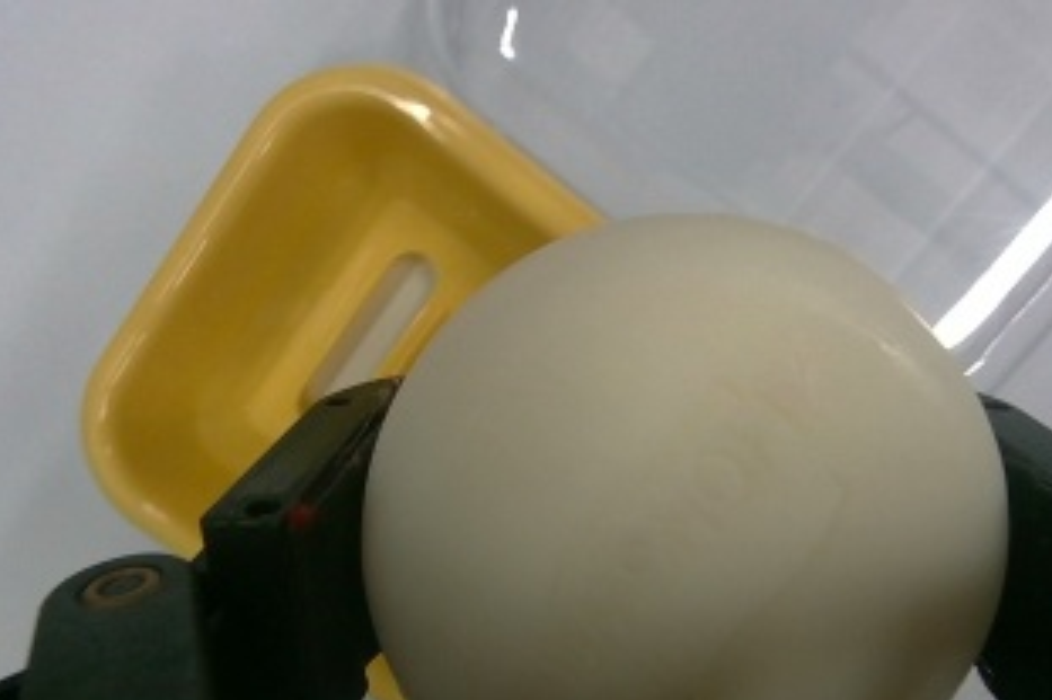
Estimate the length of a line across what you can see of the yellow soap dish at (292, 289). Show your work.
Physical size ≈ 8.8 cm
Edges: (85, 444), (481, 121)
Size in the image = √((481 − 85)² + (444 − 121)²) = 511 px
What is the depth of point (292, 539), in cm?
6.8
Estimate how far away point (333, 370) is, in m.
0.151
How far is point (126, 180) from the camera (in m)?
0.158
